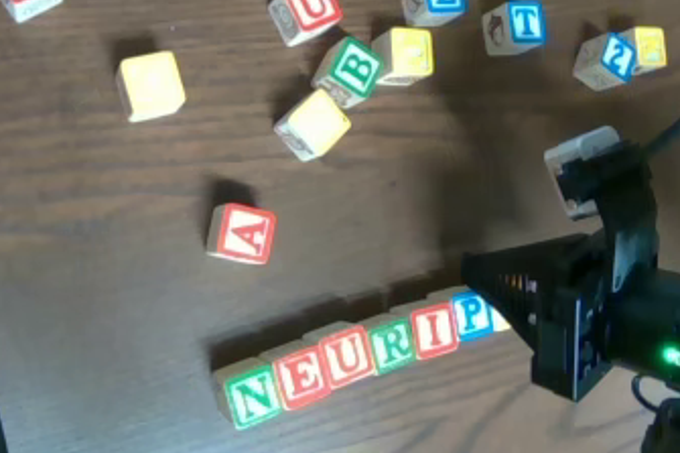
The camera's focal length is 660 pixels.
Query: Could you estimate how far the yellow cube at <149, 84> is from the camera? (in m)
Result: Somewhere near 0.362 m.
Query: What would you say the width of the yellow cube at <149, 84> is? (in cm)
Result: It measures about 3.3 cm.
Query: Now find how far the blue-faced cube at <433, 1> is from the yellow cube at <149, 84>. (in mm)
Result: approx 196 mm
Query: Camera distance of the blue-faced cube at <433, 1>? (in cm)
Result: Roughly 43.6 cm.
